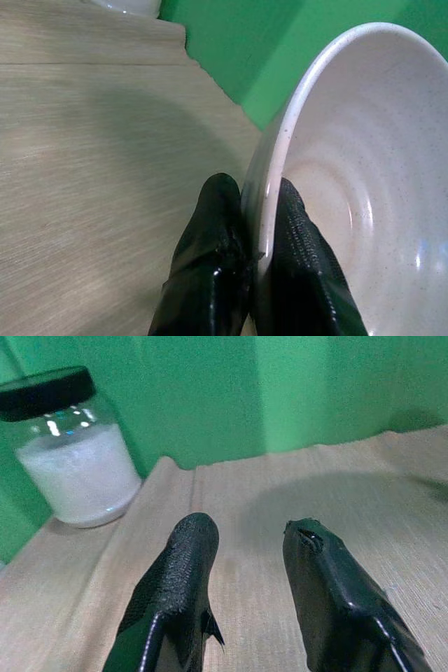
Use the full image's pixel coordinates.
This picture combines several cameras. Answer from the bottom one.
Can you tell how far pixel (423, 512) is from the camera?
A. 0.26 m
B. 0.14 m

A.

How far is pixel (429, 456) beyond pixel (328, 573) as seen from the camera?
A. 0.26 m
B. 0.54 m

A.

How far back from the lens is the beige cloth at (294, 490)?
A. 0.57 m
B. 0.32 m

B.

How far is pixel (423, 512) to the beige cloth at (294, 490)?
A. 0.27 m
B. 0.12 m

B.

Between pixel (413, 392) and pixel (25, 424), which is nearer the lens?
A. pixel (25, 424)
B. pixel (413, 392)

A.

